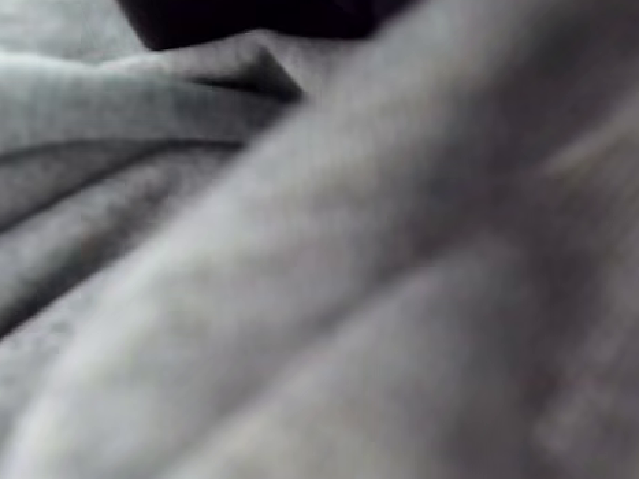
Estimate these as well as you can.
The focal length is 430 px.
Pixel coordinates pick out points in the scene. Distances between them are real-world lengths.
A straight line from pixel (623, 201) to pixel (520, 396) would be 25 millimetres long.
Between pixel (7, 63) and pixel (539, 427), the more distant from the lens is pixel (7, 63).
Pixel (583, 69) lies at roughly 49 millimetres from the camera.
